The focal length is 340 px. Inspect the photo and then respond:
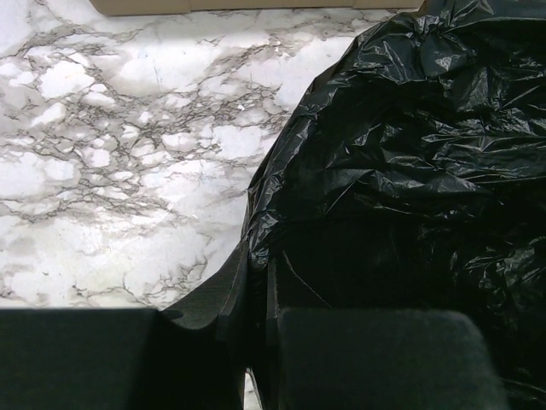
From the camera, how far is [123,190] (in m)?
0.38

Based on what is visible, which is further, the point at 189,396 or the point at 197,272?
the point at 197,272

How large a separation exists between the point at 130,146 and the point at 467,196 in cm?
34.9

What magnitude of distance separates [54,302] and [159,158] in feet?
0.64

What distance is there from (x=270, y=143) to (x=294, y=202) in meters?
0.28

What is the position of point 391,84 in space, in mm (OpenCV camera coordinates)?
(45, -49, 130)

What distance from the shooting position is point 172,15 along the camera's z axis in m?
0.40

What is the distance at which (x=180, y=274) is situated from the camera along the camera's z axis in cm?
38.2

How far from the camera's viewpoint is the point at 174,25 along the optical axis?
0.40 m

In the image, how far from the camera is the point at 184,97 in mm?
394

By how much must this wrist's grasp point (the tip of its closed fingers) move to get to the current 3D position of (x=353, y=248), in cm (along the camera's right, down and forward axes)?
(5.4, 0.5, 5.3)

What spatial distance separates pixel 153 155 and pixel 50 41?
0.573 ft

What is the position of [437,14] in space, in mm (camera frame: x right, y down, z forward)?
(65, -79, 134)

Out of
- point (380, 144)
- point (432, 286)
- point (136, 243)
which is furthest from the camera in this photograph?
point (136, 243)

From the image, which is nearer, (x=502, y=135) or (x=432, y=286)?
(x=502, y=135)

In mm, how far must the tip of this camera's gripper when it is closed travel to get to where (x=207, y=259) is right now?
251

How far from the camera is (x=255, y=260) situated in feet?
0.39

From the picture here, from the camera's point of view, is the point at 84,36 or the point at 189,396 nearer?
the point at 189,396

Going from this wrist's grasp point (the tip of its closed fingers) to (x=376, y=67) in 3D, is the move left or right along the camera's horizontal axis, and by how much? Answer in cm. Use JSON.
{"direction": "right", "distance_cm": 4.6}

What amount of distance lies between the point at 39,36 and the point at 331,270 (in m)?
0.42

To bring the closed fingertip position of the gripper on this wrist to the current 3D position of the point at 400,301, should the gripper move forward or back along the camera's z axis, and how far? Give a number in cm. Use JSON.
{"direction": "forward", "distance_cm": 7.9}

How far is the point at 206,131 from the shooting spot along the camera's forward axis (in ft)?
1.29

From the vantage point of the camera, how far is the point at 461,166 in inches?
6.23

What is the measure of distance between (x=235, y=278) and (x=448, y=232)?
18.7 cm

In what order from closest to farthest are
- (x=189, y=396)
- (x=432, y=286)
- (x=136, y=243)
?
(x=189, y=396), (x=432, y=286), (x=136, y=243)

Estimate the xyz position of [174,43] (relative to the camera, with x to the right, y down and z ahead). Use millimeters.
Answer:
(-121, -197, 396)

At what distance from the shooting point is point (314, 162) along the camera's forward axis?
0.448ft
